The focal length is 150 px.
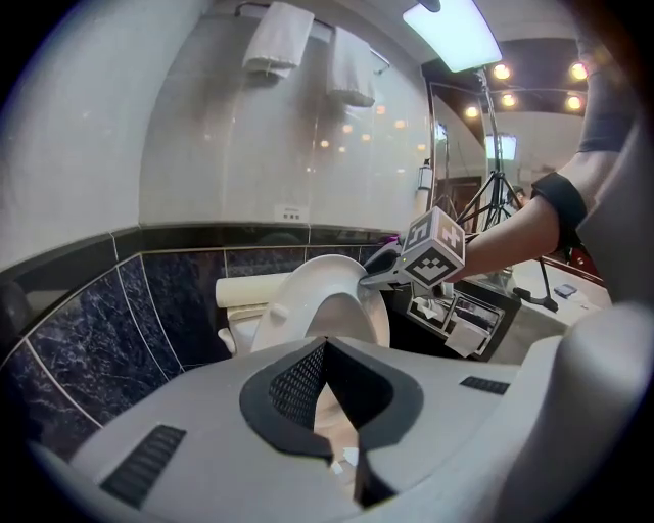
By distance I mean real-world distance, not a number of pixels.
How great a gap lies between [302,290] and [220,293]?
0.209 meters

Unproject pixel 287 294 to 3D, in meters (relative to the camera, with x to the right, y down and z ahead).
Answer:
(-0.063, 0.061, 0.260)

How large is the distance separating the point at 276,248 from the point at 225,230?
0.477 ft

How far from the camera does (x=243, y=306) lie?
338mm

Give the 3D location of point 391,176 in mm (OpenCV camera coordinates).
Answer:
(282, -348, 570)

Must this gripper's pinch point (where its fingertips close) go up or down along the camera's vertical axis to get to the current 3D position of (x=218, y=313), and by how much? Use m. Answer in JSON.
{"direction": "down", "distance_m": 0.106}

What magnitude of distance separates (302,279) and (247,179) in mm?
289

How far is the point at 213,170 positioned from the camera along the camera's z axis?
0.957 ft

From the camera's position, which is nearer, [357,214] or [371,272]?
[371,272]

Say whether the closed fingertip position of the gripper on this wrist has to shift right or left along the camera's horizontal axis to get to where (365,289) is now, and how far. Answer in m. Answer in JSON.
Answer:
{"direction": "right", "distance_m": 0.081}

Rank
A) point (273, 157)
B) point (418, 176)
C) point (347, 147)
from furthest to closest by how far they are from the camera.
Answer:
point (418, 176), point (347, 147), point (273, 157)

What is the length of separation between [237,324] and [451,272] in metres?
0.407

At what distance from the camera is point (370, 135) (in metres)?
0.467

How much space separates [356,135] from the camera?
442mm

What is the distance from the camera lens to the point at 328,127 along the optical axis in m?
0.391

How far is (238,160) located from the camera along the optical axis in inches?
12.36

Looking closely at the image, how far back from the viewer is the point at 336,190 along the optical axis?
18.52 inches

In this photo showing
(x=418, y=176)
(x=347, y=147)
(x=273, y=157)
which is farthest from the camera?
(x=418, y=176)

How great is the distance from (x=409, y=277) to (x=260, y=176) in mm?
404

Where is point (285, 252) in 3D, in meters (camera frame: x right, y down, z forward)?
(-0.113, -0.019, 0.446)

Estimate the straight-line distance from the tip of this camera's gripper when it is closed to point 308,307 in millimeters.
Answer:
151

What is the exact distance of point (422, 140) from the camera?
61.4cm

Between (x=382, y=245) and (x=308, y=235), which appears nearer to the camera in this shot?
(x=308, y=235)

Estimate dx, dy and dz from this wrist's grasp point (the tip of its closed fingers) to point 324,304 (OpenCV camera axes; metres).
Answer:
(-0.007, 0.030, 0.166)

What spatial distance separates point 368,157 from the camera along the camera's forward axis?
49.1 centimetres

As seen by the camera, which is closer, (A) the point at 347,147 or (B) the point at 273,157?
(B) the point at 273,157

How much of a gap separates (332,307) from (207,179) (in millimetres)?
408
